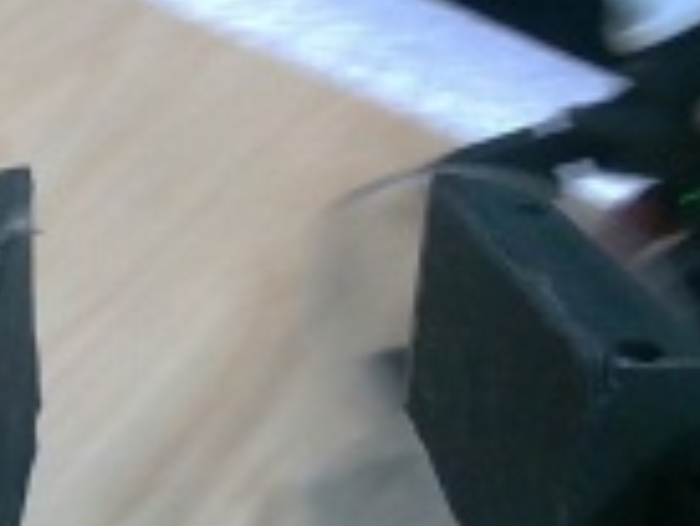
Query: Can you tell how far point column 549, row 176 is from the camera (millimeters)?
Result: approx. 333 mm
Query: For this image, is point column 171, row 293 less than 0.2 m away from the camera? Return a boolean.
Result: false
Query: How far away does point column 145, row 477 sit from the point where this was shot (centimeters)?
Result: approx. 27.5 cm
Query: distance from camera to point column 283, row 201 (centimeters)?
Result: approx. 35.9 cm
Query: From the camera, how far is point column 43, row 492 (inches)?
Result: approx. 10.4 in
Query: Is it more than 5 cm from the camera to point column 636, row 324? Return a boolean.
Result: true
